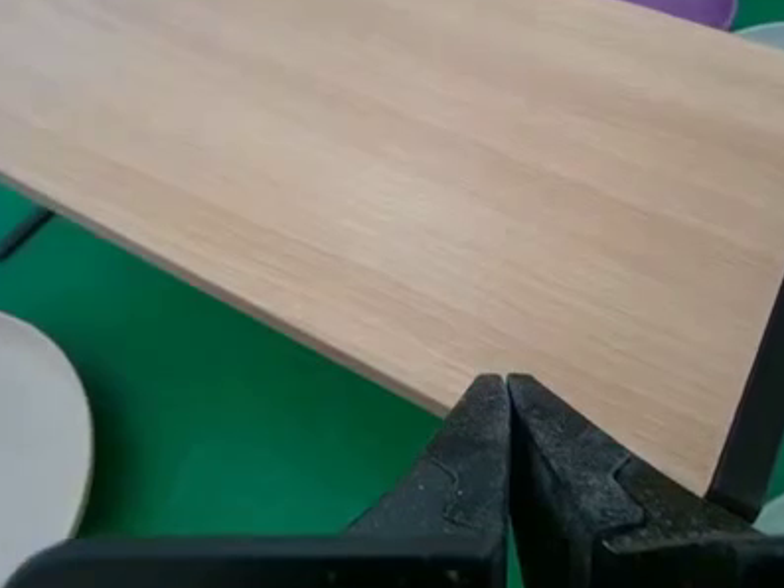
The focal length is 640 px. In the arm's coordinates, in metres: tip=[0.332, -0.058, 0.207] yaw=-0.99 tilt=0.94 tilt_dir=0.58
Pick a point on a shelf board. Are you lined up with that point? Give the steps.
Shelf board: at (405, 158)
Going straight down, the gripper lands at: (487, 513)
Gap right in the image ≈ -0.026 m
Gap up in the image ≈ 0.121 m
Image right, in the arm's axes = (cos(yaw), sin(yaw)) = (cos(-0.99), sin(-0.99)) = (0.549, -0.836)
Image up, in the arm's axes = (-sin(yaw), cos(yaw)) = (0.836, 0.549)
Move = gap right × image right + gap up × image up = -0.026 × (0.549, -0.836) + 0.121 × (0.836, 0.549) = (0.087, 0.088) m
Goal = tip + move = (0.332, -0.058) + (0.087, 0.088) = (0.419, 0.030) m
Distance to move = √(0.087² + 0.088²) = 0.124 m
Lined up (within 0.02 m)? 0.124 ≥ 0.02, so no
